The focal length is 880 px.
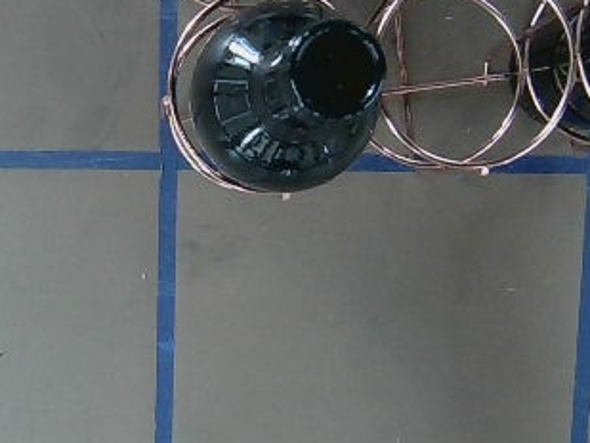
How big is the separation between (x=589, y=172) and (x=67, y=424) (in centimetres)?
32.4

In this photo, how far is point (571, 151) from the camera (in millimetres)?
511

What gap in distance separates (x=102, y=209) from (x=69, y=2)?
113mm

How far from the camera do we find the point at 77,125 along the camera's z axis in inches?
18.74

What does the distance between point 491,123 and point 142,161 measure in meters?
0.193

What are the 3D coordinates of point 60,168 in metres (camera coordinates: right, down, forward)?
(-0.129, -0.029, 0.476)

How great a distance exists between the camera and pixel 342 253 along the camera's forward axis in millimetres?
499

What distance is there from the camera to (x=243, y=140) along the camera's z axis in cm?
32.4

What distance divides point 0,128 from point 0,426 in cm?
16.8

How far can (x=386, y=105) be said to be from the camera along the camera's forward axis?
1.628 ft

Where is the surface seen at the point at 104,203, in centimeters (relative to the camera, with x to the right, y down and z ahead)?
(-10.5, -1.0, 48.0)

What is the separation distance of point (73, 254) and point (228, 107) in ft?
0.642

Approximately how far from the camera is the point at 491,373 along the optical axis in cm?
51.4

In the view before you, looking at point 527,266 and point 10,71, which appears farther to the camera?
point 527,266

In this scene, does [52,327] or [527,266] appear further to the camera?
[527,266]

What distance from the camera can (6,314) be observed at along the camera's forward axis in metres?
0.477

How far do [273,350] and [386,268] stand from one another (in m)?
0.078

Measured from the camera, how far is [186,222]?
48.7cm

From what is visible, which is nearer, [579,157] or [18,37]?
[18,37]

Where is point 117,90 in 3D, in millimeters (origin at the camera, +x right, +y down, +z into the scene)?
(-97, -72, 478)

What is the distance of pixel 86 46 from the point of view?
474 millimetres
